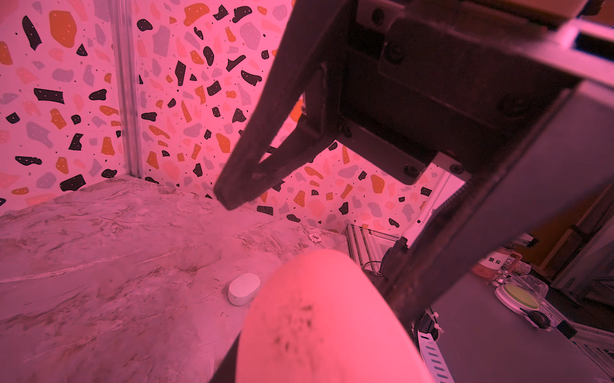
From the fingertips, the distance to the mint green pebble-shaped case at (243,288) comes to 0.310 metres.
